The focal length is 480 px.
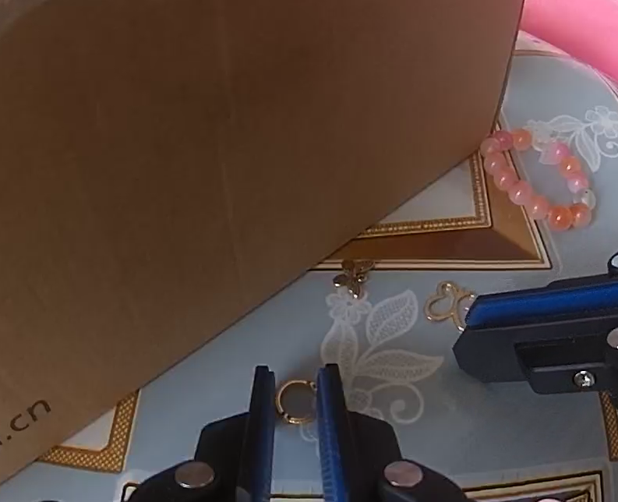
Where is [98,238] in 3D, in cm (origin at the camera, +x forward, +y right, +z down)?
(8.9, -4.2, -0.3)

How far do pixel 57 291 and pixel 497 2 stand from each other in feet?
0.528

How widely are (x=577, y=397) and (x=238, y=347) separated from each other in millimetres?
107

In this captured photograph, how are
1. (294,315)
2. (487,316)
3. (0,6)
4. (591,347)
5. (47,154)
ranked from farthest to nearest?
(294,315) → (487,316) → (591,347) → (47,154) → (0,6)

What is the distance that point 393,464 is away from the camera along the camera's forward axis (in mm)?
80

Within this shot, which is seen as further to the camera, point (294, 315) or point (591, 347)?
point (294, 315)

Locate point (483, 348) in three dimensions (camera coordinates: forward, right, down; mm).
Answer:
(121, 47, 26)

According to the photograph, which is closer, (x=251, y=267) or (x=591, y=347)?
(x=591, y=347)

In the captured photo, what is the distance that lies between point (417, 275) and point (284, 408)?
0.064m

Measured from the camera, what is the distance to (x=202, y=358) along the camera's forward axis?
0.138 meters

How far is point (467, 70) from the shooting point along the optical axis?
154 mm

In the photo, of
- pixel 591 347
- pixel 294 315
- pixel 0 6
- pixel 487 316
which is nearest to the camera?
pixel 0 6

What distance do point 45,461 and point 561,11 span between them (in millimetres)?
393

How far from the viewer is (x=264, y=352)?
0.140 metres

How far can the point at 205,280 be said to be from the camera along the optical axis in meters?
0.122

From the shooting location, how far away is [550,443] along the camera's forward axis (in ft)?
0.388

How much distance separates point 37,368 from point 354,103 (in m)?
0.103

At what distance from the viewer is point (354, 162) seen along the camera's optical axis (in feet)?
0.456

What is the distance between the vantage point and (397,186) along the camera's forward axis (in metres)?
0.167

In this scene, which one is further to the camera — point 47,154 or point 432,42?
point 432,42

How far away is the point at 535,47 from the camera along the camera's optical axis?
0.811 feet

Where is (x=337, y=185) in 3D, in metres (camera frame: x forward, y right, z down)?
(0.140, 0.008, -0.019)

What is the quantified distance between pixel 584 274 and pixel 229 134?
0.138m
